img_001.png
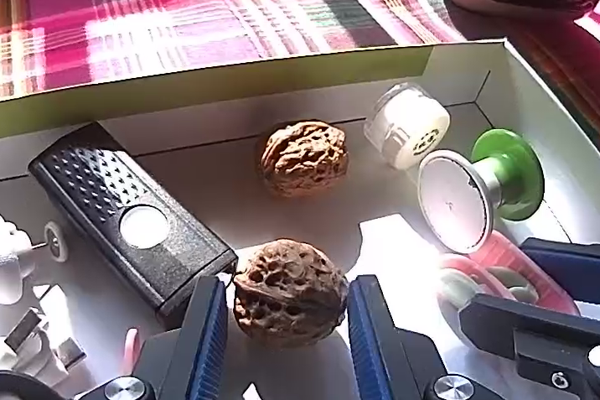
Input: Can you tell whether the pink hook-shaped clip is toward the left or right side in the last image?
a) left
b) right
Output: b) right
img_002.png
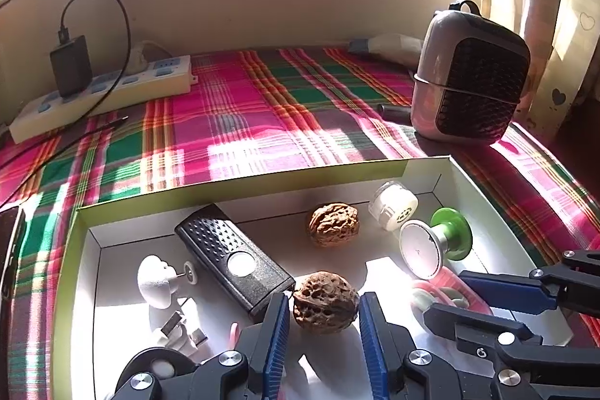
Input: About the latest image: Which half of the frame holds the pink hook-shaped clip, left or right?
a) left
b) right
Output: b) right
